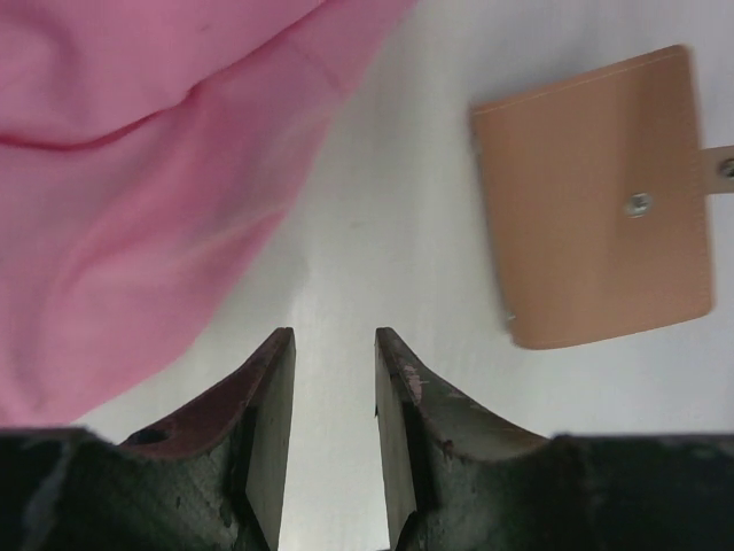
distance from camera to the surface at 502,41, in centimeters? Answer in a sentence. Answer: The camera sees the surface at 502,41 at a depth of 20.3 centimeters.
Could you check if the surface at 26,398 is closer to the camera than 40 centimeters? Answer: Yes
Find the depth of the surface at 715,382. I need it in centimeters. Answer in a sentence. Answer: Looking through the camera, the surface at 715,382 is about 29.5 centimeters away.
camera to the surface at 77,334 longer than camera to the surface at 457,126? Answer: No
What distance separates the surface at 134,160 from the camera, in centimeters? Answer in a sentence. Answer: The camera's distance to the surface at 134,160 comes out to 14.6 centimeters.
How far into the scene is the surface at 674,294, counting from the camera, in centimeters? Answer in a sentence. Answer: The estimated depth of the surface at 674,294 from the camera is 19.8 centimeters.
